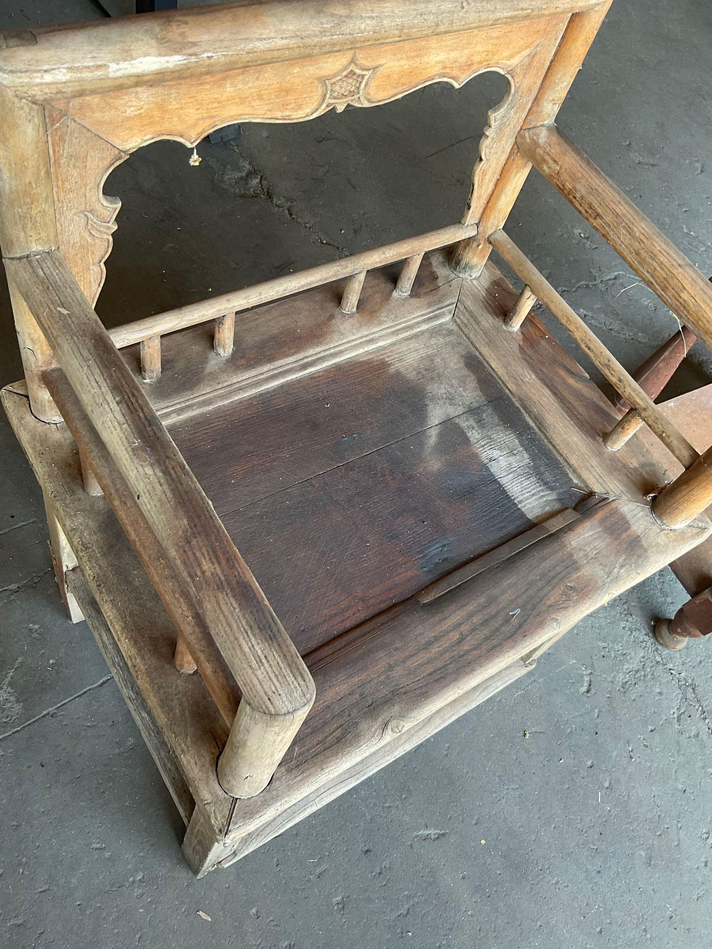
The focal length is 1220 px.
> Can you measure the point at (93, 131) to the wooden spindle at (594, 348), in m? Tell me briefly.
approx 0.59 m
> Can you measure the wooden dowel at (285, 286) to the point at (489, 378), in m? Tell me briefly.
approx 0.29 m
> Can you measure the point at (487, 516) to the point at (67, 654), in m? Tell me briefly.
approx 0.61 m
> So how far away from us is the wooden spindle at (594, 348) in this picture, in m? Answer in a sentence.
It's roughly 1.35 m from the lens.
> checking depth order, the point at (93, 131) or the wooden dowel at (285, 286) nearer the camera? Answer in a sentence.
I'd say the point at (93, 131).
